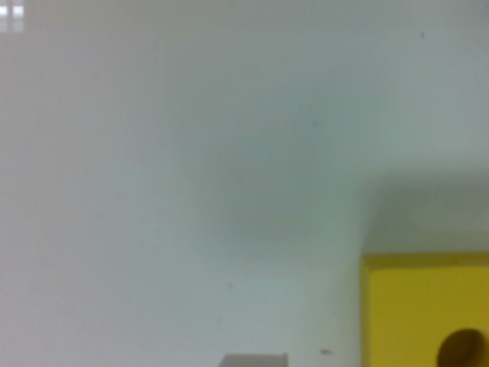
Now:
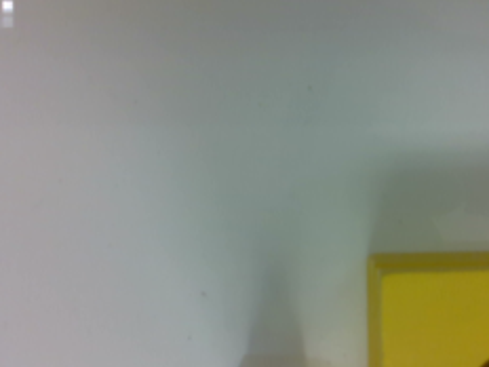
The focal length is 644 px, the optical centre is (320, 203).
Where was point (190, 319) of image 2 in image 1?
[219, 305]
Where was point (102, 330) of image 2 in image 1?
[149, 314]
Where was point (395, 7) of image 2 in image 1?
[381, 56]
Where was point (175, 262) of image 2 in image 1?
[207, 260]
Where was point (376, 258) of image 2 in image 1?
[366, 257]
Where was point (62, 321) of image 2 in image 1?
[118, 307]
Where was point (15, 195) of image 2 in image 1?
[80, 207]
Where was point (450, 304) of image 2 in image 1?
[421, 292]
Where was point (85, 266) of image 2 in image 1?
[136, 264]
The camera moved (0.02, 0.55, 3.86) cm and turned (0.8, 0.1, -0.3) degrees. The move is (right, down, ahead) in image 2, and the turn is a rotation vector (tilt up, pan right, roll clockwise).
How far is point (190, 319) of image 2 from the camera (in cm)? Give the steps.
Match in image 1: (219, 305)
Lens distortion: small
Without the rotation = (219, 305) rotated by (-0.8, -0.1, 0.3) degrees = (217, 314)
Parallax in x = 217 − 190 = 27 px
Pixels from centre = 217 − 320 = -103 px
Depth = (focal length × move right − pixels from centre × move ahead) / parallax = (644 × 0.02 − (-103) × 3.86) / 27 = (12.88 − (-397.58)) / 27 = 410.46 / 27 = 15.2 cm
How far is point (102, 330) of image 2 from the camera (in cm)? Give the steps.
Match in image 1: (149, 314)
Lens distortion: small
Without the rotation = (149, 314) rotated by (-0.8, -0.1, 0.3) degrees = (147, 322)
Parallax in x = 147 − 102 = 45 px
Pixels from centre = 147 − 320 = -173 px
Depth = (focal length × move right − pixels from centre × move ahead) / parallax = (644 × 0.02 − (-173) × 3.86) / 45 = (12.88 − (-667.78)) / 45 = 680.66 / 45 = 15.1 cm
